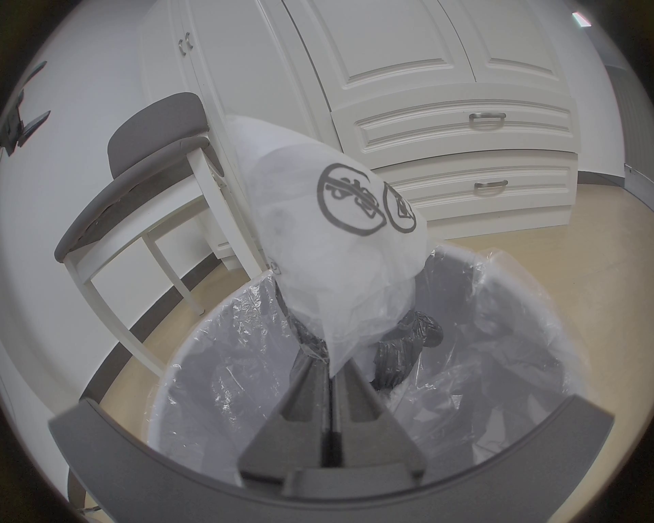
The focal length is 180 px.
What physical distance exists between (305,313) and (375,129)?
490 millimetres

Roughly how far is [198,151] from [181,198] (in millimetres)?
78

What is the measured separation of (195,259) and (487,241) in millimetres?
1401

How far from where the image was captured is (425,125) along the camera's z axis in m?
0.33

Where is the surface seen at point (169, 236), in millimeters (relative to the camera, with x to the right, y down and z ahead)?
(-910, -149, 799)

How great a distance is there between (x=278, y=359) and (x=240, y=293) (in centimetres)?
7.0

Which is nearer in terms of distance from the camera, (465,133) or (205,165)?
(205,165)

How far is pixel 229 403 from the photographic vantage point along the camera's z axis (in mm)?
99

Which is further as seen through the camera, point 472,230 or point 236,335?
point 472,230

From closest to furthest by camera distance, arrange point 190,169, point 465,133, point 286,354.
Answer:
point 286,354, point 190,169, point 465,133

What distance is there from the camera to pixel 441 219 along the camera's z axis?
475mm

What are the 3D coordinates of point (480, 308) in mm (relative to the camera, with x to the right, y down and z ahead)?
(88, 27, 80)

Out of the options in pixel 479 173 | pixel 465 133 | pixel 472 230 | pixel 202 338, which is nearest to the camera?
pixel 202 338

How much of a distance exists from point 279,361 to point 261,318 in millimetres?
42

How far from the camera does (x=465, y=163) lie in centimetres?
35.9

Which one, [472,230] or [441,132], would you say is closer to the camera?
[441,132]

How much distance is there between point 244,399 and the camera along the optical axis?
109mm

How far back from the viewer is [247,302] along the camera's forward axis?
153 millimetres

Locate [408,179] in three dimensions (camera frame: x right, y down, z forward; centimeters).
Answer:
(22.6, -22.8, 43.6)

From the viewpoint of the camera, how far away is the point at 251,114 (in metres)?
0.43

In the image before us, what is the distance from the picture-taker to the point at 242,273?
2.684 ft

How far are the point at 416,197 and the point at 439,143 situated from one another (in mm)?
162

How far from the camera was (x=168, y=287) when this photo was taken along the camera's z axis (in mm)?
761
